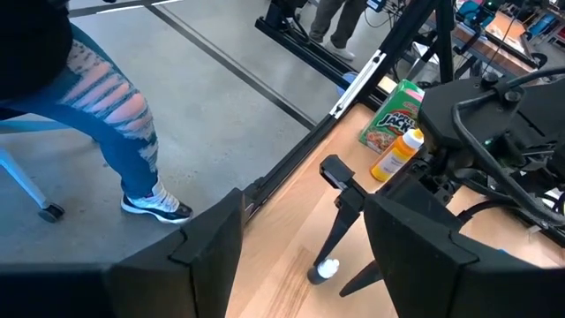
The correct sideways move for the gripper to avoid the green carton located at (395, 117) is to the left.
To line up with the gripper, the small yellow bottle located at (401, 150) must be moved to the left in this image.
